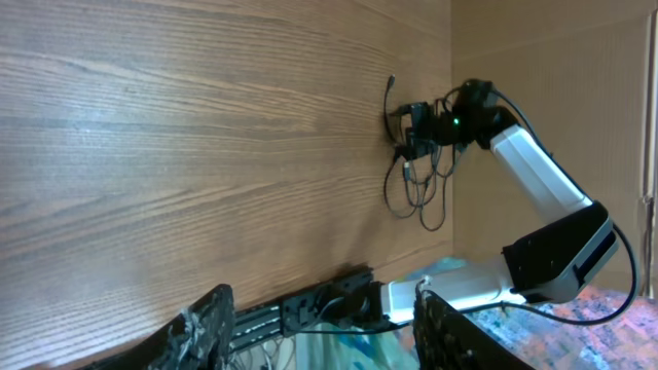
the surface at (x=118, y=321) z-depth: 16.8 in.
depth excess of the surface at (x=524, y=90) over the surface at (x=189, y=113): 14.9 in.
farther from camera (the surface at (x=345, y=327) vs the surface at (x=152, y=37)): The surface at (x=345, y=327).
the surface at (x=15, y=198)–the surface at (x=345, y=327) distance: 18.6 in.
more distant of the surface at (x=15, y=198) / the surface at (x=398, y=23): The surface at (x=398, y=23).
